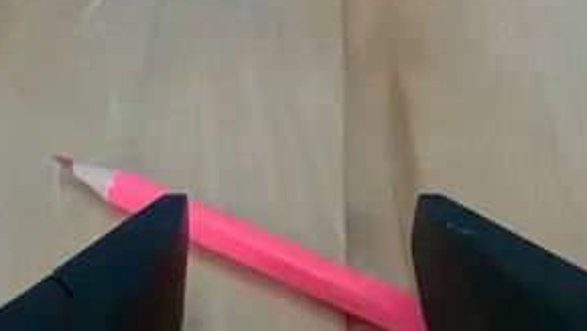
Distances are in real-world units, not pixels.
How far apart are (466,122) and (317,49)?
0.039m

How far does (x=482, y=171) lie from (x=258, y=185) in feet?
0.156

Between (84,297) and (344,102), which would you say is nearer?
(84,297)

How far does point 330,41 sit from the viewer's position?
6.37 inches

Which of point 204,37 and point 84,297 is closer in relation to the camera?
point 84,297

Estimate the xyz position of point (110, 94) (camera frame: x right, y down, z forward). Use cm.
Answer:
(-4.2, -1.6, 14.6)

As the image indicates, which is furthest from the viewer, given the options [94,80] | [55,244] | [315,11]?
[315,11]

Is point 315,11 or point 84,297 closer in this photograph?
point 84,297

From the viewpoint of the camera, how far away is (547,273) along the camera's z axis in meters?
0.083

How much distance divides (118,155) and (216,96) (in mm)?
26

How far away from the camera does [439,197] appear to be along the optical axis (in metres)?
0.112

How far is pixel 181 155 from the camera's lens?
13.8 cm

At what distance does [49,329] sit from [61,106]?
8.9 cm

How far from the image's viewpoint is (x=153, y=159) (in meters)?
0.136

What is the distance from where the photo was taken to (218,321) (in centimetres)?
11.8

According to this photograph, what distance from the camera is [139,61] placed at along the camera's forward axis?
15.2 cm

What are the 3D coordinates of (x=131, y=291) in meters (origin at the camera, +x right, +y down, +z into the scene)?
(-0.018, 0.014, 0.072)

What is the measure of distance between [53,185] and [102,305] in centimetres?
7.0

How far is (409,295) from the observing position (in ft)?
0.407

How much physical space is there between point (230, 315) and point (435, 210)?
0.041 m

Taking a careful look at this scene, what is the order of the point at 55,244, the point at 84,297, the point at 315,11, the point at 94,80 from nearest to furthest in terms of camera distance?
1. the point at 84,297
2. the point at 55,244
3. the point at 94,80
4. the point at 315,11

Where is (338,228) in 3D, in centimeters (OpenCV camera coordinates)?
(0.8, 1.2, 13.1)

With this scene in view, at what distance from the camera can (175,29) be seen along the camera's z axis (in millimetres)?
159
